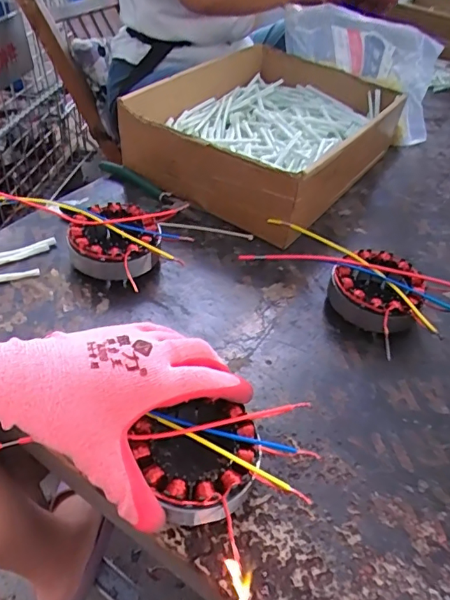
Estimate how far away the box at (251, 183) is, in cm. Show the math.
Endpoints: (118, 101), (331, 207)
Real size ≈ 31.5 cm
Size in pixels = √((331 - 118)² + (207 - 101)²) = 238 px
Focal length ≈ 480 px
Depth = focal length · real size / size in pixels = 480 · 31.5 / 238 = 63.5 cm
